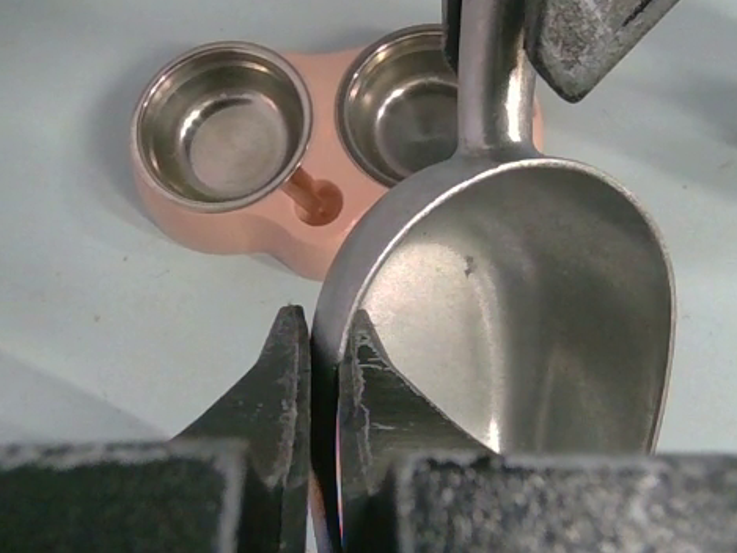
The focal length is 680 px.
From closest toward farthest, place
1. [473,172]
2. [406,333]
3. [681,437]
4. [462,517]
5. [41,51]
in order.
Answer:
[462,517] < [473,172] < [406,333] < [681,437] < [41,51]

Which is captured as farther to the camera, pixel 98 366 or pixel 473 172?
pixel 98 366

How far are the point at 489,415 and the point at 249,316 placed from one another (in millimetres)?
348

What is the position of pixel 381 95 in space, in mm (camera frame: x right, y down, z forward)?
(9, -135, 495)

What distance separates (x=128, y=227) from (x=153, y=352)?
0.102m

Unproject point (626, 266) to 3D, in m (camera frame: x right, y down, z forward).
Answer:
(0.053, -0.002, 0.143)

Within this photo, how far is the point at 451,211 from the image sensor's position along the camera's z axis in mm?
145

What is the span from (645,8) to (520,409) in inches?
3.68

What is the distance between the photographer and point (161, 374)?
0.487m

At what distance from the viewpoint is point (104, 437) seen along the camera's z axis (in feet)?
1.572

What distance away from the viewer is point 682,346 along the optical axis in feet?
1.531

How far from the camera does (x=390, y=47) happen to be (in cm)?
48.2

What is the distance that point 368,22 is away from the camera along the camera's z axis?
1.791 feet

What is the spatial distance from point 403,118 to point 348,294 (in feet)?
1.327

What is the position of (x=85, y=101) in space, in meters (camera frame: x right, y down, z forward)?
(-0.237, -0.147, 0.547)

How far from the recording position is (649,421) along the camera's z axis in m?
0.149

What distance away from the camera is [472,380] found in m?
0.163

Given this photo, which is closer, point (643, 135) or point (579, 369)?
point (579, 369)

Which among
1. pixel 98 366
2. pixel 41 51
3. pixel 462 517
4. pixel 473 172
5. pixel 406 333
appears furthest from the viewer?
pixel 41 51

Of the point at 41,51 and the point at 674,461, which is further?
the point at 41,51

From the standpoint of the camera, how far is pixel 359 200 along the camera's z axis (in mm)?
456

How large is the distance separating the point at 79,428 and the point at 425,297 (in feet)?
1.342
